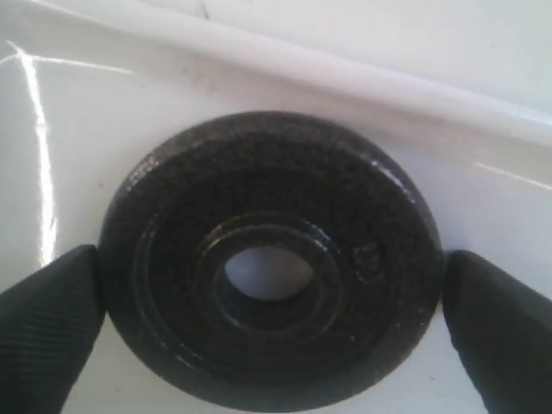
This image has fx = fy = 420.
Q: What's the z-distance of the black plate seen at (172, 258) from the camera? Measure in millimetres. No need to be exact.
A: ~107 mm
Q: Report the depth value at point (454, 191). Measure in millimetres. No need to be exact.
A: ~117 mm
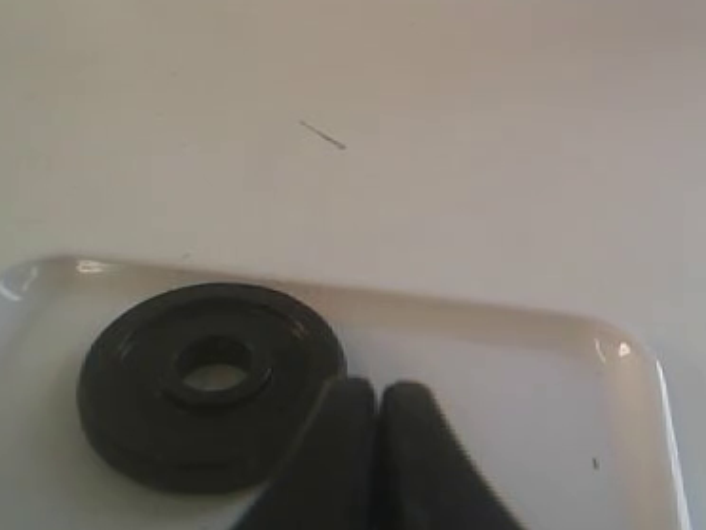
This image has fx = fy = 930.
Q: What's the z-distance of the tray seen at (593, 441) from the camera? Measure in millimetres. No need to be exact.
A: ~342 mm
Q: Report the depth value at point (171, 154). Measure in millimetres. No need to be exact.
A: ~484 mm
